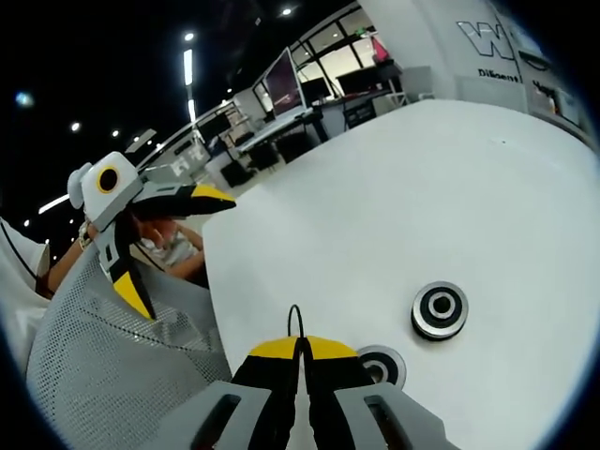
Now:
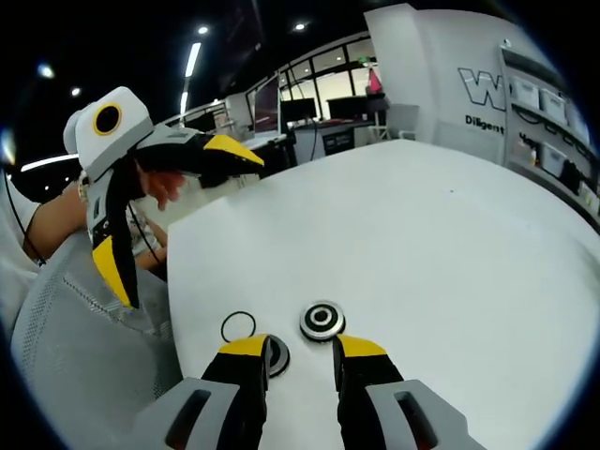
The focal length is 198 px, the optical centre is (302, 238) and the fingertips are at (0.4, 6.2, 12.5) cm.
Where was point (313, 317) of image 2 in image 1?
[432, 306]
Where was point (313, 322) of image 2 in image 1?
[432, 314]
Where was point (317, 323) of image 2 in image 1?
[438, 315]
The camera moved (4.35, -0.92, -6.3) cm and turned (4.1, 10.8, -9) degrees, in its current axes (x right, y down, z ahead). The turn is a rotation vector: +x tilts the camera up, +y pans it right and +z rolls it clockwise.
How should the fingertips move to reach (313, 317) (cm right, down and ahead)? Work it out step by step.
Same point in image 1: (432, 306)
Lens distortion: too large to triangulate
Depth ≈ 17.3 cm
Right of the camera ≈ 1.0 cm
Down from the camera ≈ 7.3 cm
From the fingertips = (right, down, depth) - fingertips = (1.0, 7.3, 17.3) - (0.4, 6.2, 12.5) = (0.6, 1.1, 4.8) cm
Between the fingers? no
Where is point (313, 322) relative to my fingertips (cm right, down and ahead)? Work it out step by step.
Same point in image 1: (432, 314)
Lens distortion: too large to triangulate
Depth ≈ 16.9 cm
Right of the camera ≈ 1.0 cm
Down from the camera ≈ 7.7 cm
From the fingertips = (right, down, depth) - fingertips = (1.0, 7.7, 16.9) - (0.4, 6.2, 12.5) = (0.6, 1.5, 4.4) cm
Between the fingers? no
